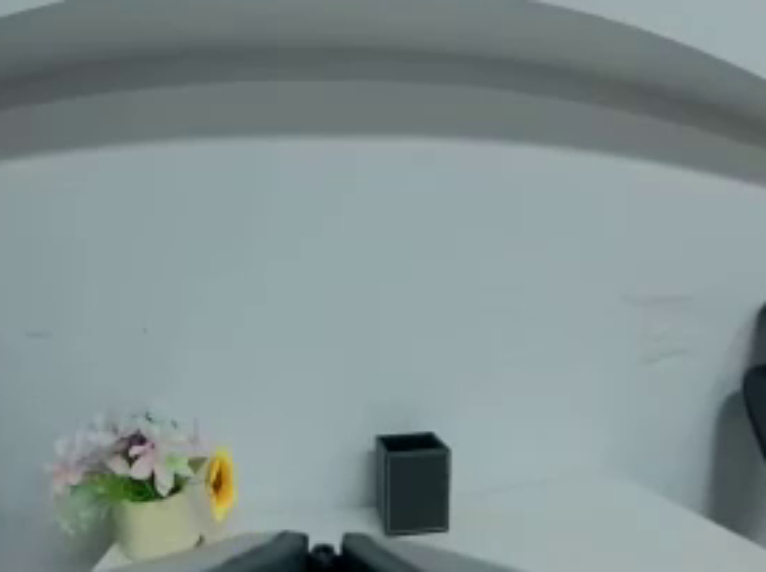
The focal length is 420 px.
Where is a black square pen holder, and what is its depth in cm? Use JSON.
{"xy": [408, 486], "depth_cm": 51.7}
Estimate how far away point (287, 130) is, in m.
0.605
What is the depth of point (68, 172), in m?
0.581
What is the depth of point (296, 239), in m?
0.609
